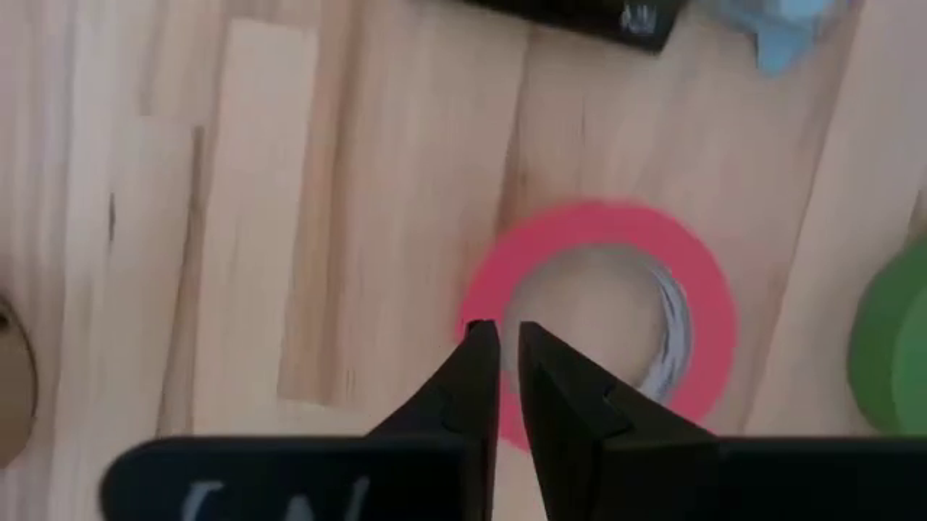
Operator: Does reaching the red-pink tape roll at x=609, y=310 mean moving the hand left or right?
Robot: right
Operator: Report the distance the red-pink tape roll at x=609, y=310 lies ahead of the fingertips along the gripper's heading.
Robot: 0.107 m
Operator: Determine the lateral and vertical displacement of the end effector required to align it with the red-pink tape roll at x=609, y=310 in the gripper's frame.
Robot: right: 0.057 m, down: 0.041 m
